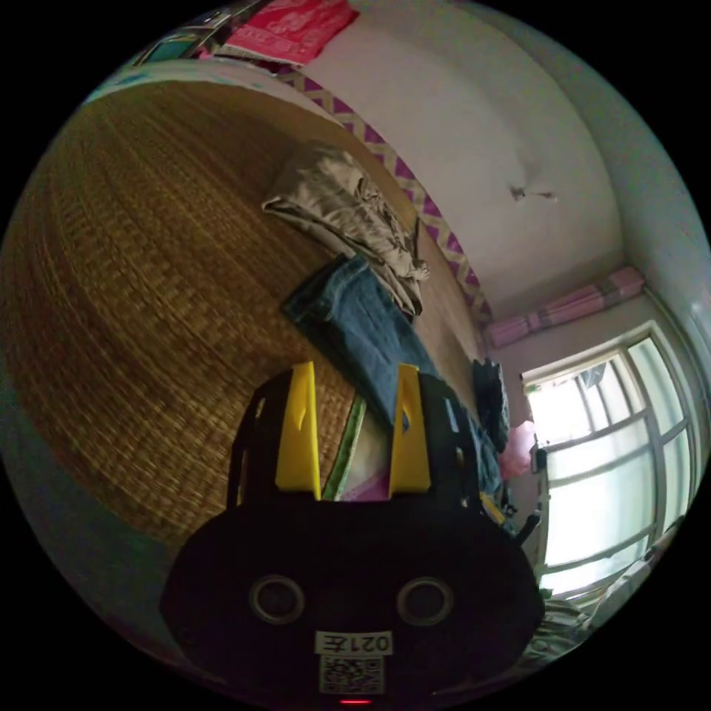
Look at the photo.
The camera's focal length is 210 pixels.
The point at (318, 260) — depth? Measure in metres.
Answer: Around 0.322 m
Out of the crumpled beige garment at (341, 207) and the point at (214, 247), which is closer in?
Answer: The point at (214, 247)
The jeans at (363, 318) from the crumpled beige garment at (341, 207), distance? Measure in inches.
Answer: Around 8.0 in
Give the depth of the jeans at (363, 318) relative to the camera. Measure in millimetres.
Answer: Around 349 mm
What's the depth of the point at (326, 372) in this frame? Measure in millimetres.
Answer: Around 268 mm
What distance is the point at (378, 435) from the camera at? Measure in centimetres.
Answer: Around 34.6 cm
